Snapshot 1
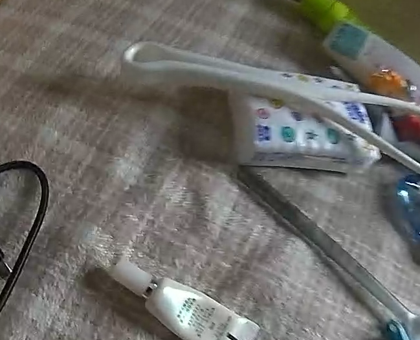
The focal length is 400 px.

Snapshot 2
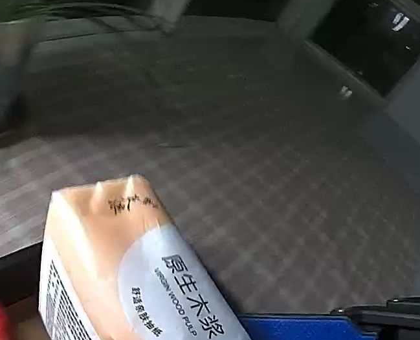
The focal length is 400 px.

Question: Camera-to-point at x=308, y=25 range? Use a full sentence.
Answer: The distance between the lens and the point at x=308, y=25 is 140.5cm.

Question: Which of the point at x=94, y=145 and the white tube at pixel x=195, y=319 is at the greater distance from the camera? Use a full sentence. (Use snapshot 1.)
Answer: As for the point at x=94, y=145 and the white tube at pixel x=195, y=319, the farther away is the point at x=94, y=145.

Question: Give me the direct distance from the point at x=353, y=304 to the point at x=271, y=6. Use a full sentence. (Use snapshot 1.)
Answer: As the crow flies, the point at x=353, y=304 to the point at x=271, y=6 is 23.0cm.

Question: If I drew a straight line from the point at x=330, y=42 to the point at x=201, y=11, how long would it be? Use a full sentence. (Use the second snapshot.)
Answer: The estimated distance from the point at x=201, y=11 to the point at x=330, y=42 is 60.4cm.

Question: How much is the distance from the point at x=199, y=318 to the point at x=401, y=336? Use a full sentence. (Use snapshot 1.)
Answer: The point at x=199, y=318 and the point at x=401, y=336 sit about 10.9cm from each other.

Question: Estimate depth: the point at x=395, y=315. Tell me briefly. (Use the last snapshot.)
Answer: The depth of the point at x=395, y=315 is 9.8cm.

